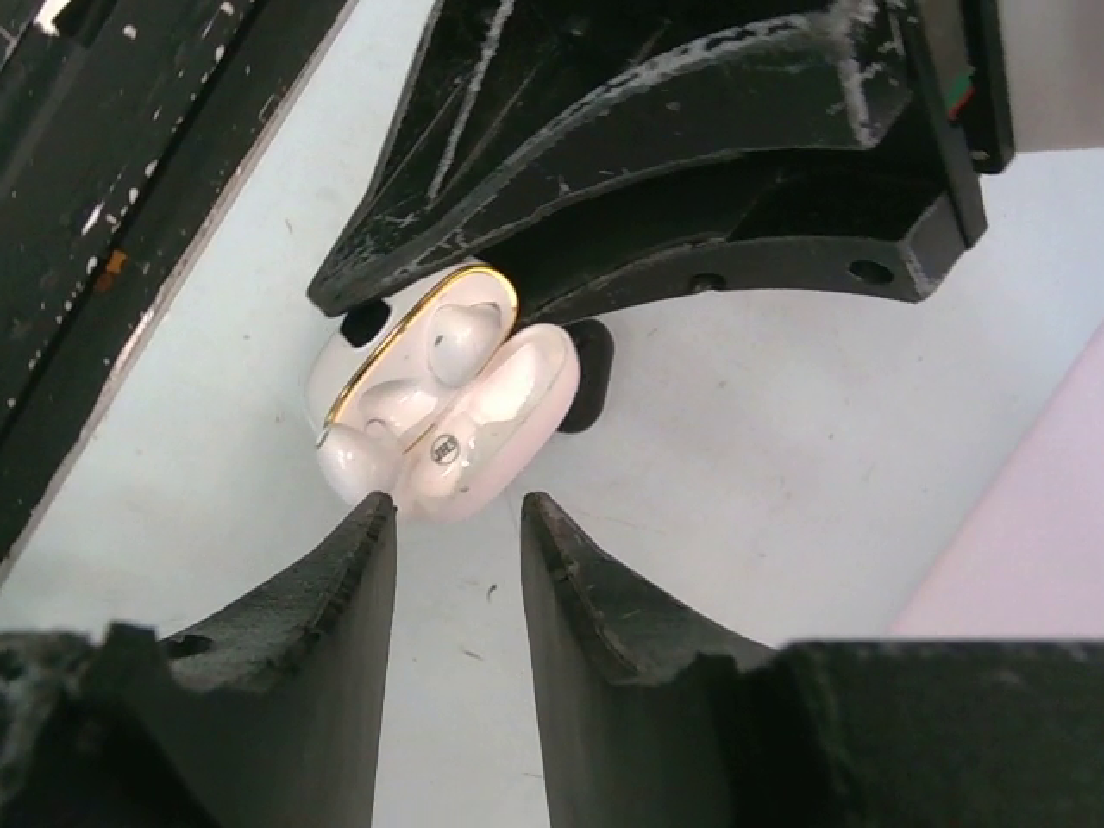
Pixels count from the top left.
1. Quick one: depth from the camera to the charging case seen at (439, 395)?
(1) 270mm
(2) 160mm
2
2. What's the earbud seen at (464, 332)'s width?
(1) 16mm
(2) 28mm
1
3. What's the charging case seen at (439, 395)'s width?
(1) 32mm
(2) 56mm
2
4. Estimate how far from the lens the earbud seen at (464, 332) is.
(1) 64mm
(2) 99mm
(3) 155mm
3
